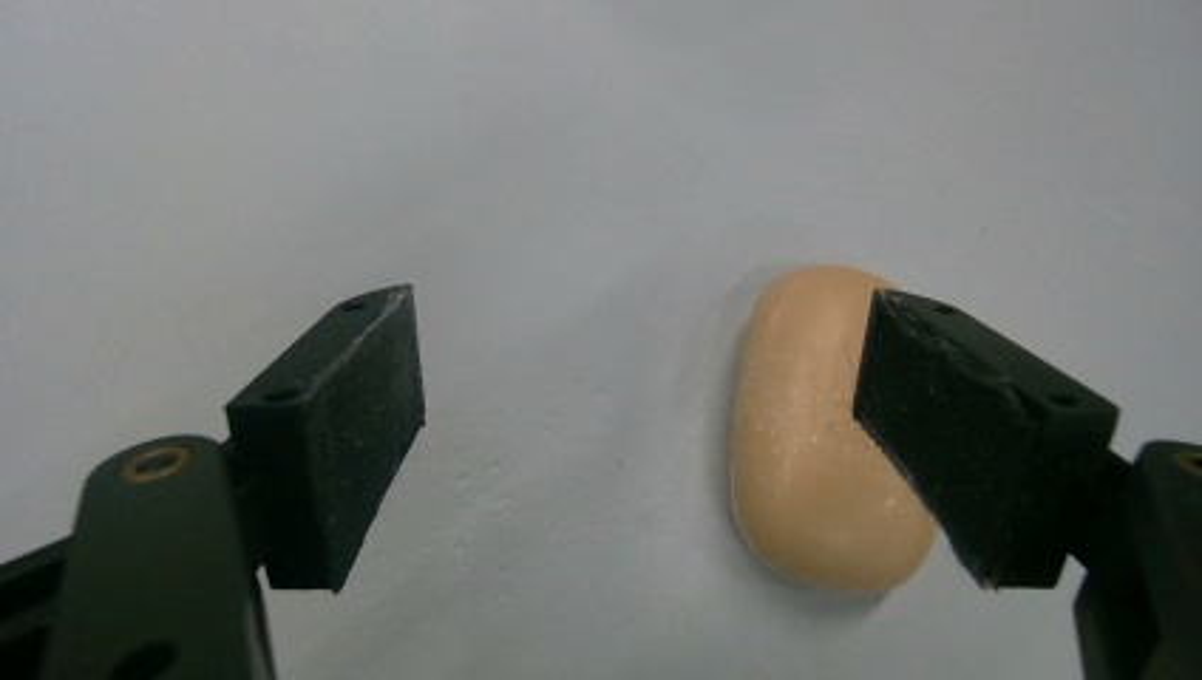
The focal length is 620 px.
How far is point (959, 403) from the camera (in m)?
0.080
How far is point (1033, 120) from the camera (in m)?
0.242
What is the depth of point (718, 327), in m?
0.195
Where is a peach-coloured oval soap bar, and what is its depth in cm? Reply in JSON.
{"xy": [837, 525], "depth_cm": 15.1}
